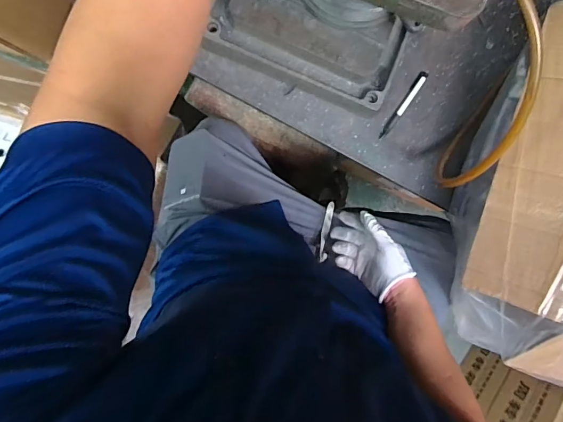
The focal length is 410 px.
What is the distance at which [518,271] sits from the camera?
0.512m

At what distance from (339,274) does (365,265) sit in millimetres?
43

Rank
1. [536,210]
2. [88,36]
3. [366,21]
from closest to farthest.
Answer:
[88,36] < [536,210] < [366,21]

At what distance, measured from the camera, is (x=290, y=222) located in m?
0.653

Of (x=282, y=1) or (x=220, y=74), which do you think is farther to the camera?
(x=220, y=74)

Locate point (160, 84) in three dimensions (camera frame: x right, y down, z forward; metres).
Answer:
(-0.084, -0.091, 0.297)

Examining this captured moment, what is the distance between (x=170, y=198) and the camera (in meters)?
0.652

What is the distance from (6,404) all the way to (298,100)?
1.873ft

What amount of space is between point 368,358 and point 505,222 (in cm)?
29.0

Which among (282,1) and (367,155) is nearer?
(282,1)

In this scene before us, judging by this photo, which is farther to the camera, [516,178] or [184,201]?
[184,201]

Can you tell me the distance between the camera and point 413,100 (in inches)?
26.52

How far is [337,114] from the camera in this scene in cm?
68.0

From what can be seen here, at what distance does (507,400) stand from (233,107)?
41.18 inches

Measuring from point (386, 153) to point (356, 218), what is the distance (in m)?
0.126

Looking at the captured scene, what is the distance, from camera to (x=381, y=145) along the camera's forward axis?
67.6 centimetres

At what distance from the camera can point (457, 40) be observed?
68.4 centimetres

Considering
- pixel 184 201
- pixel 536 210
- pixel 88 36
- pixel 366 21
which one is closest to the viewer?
pixel 88 36

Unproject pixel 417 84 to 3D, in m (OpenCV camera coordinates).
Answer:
(0.233, -0.216, 0.670)

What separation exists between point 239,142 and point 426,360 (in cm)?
44.3

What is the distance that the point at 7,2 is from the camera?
1.793 ft

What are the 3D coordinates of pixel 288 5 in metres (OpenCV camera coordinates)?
(0.013, -0.306, 0.593)

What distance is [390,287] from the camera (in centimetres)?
58.9
